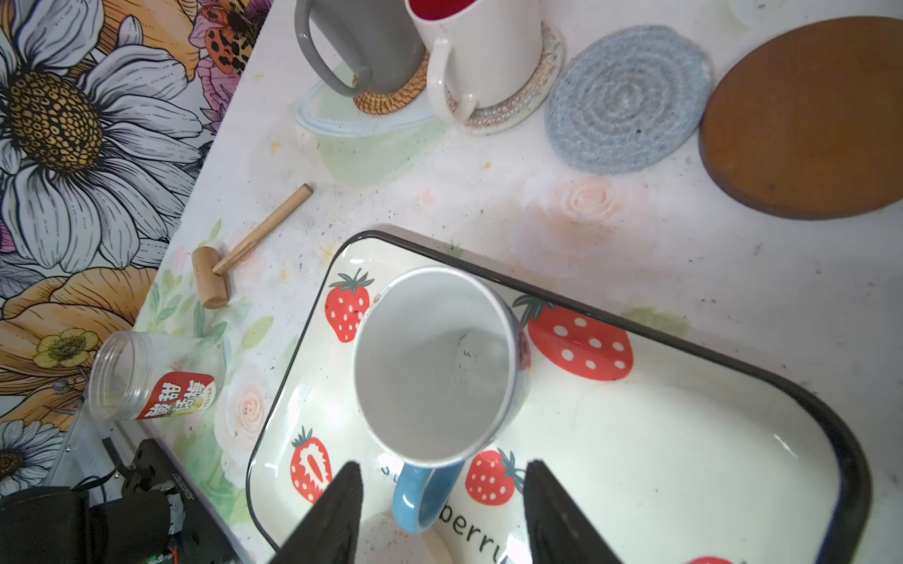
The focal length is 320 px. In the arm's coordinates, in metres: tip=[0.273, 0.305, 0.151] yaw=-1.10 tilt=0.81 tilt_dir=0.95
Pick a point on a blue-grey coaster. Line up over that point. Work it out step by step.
Blue-grey coaster: at (628, 97)
Going straight down, the gripper lands at: (477, 455)
Offset right in the picture ~ 0.086 m
Offset up in the picture ~ 0.210 m
Picture right, in the arm's axes = (cos(yaw), sin(yaw)) = (cos(-1.10), sin(-1.10)) = (0.454, -0.891)
Picture up, in the arm's axes = (-sin(yaw), cos(yaw)) = (0.891, 0.454)
Move = offset right * picture right + offset up * picture up = 0.086 * (0.454, -0.891) + 0.210 * (0.891, 0.454) = (0.226, 0.019) m
Target = tip + move = (0.273, 0.305) + (0.226, 0.019) = (0.499, 0.324) m
Length of the move = sqrt(0.226**2 + 0.019**2) = 0.227 m
Lined up before moving (within 0.02 m)? 0.227 >= 0.02, so no
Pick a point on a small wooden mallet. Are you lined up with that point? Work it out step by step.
Small wooden mallet: at (211, 267)
Going straight down, the gripper lands at: (477, 455)
Offset right in the picture ~ -0.360 m
Offset up in the picture ~ 0.154 m
Picture right, in the arm's axes = (cos(yaw), sin(yaw)) = (cos(-1.10), sin(-1.10)) = (0.454, -0.891)
Picture up, in the arm's axes = (-sin(yaw), cos(yaw)) = (0.891, 0.454)
Move = offset right * picture right + offset up * picture up = -0.360 * (0.454, -0.891) + 0.154 * (0.891, 0.454) = (-0.026, 0.391) m
Target = tip + move = (0.273, 0.305) + (-0.026, 0.391) = (0.247, 0.696) m
Length of the move = sqrt((-0.026)**2 + 0.391**2) = 0.392 m
Lined up (within 0.02 m)? 0.392 >= 0.02, so no
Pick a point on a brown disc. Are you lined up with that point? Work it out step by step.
Brown disc: at (801, 130)
Going straight down, the gripper lands at: (477, 455)
Offset right in the picture ~ 0.163 m
Offset up in the picture ~ 0.154 m
Picture right, in the arm's axes = (cos(yaw), sin(yaw)) = (cos(-1.10), sin(-1.10)) = (0.454, -0.891)
Picture up, in the arm's axes = (-sin(yaw), cos(yaw)) = (0.891, 0.454)
Move = offset right * picture right + offset up * picture up = 0.163 * (0.454, -0.891) + 0.154 * (0.891, 0.454) = (0.211, -0.075) m
Target = tip + move = (0.273, 0.305) + (0.211, -0.075) = (0.484, 0.230) m
Length of the move = sqrt(0.211**2 + (-0.075)**2) = 0.224 m
Lined up (within 0.02 m)? 0.224 >= 0.02, so no
